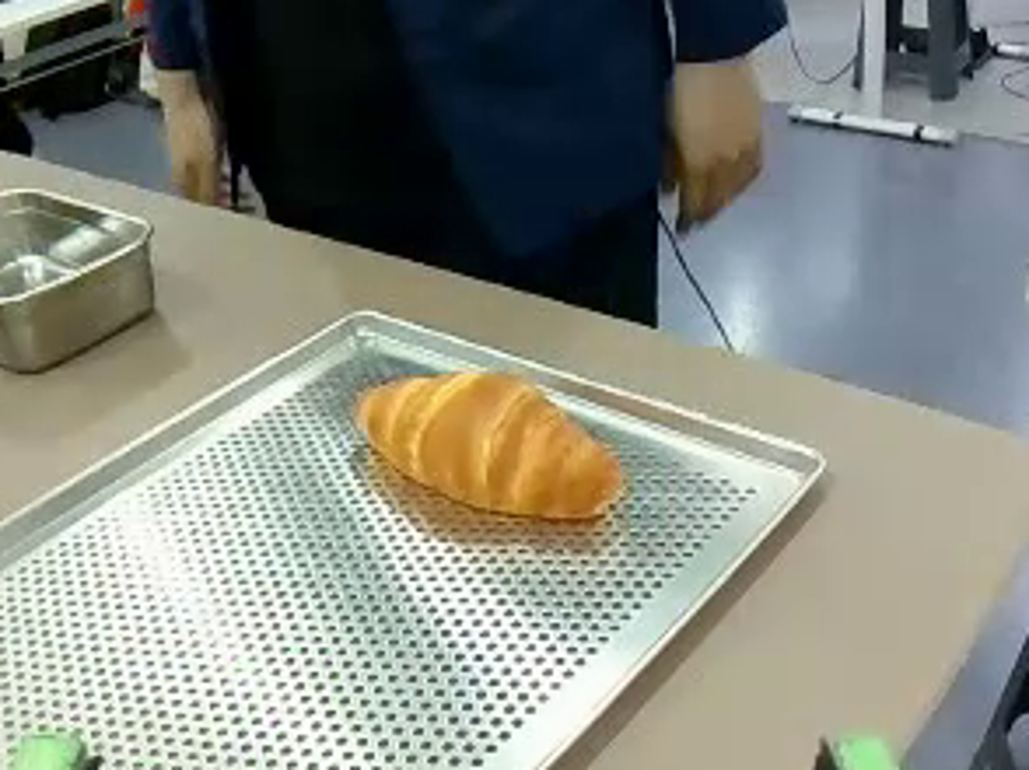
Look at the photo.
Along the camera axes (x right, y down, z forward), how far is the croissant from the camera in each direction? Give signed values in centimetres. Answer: (1.0, 1.6, 57.1)
